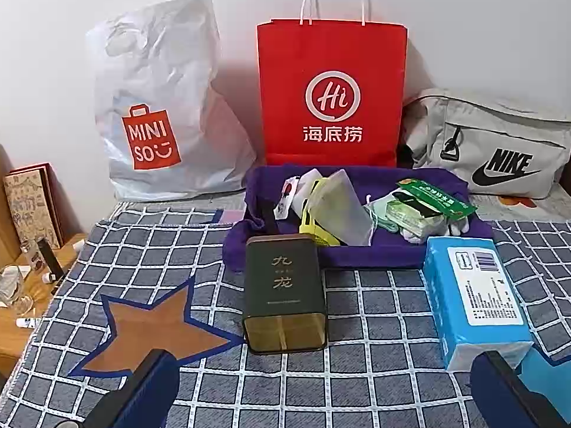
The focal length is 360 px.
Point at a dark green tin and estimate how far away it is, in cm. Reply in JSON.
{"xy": [282, 293], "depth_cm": 34.4}
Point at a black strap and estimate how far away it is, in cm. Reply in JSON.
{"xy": [266, 214], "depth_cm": 53.1}
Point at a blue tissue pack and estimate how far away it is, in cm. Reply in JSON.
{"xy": [478, 296], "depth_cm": 35.1}
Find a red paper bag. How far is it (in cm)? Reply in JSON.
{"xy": [331, 102], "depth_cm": 53.7}
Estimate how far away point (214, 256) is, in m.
0.468
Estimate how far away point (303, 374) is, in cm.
34.3
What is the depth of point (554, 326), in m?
0.378
